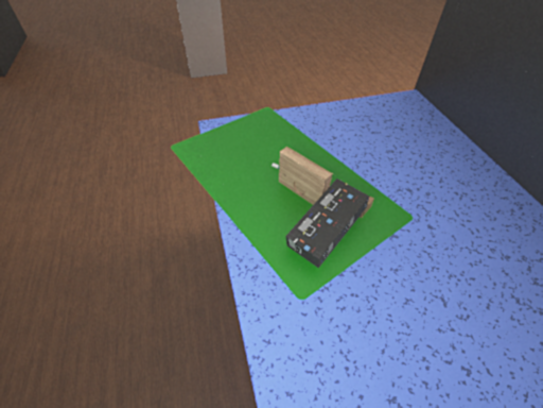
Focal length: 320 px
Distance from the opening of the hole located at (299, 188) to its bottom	0.006 meters
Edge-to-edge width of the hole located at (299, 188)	0.040 meters
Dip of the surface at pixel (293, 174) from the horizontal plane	90 degrees
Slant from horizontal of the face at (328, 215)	10 degrees
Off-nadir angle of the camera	41 degrees
